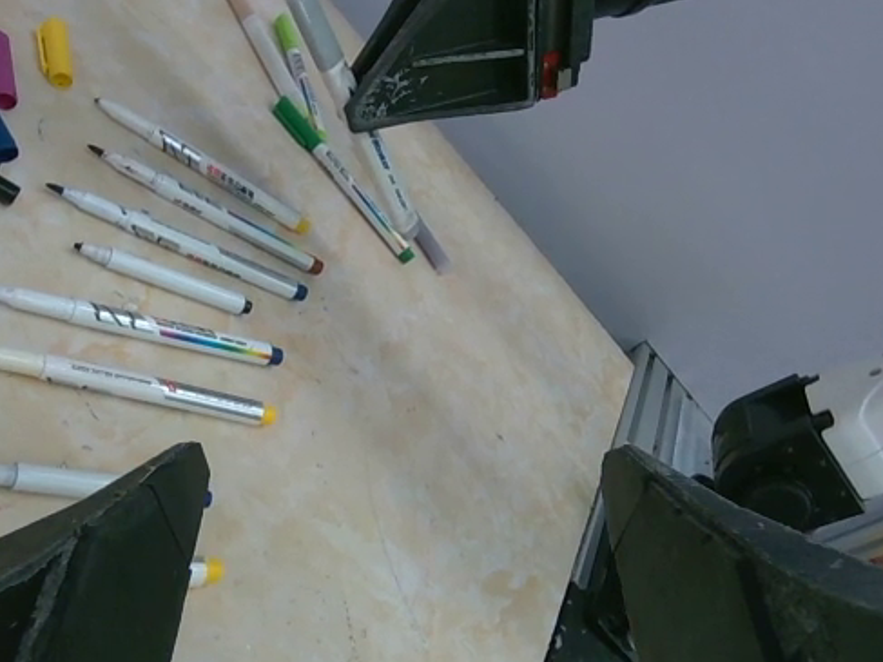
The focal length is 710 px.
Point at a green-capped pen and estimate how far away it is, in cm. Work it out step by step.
Position in the image: (285, 111)
Edges: (278, 101), (408, 260)
Apparent span = √((408 − 278)² + (260 − 101)²) = 205 px
Real span ≈ 13.9 cm
Distance from the camera = focal length × real span / apparent span = 710 × 13.9 / 205 = 48.1 cm
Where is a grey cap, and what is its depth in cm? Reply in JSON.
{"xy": [305, 6], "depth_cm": 27.4}
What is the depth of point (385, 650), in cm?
30.3
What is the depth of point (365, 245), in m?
0.47
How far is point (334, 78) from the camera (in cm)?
29.2
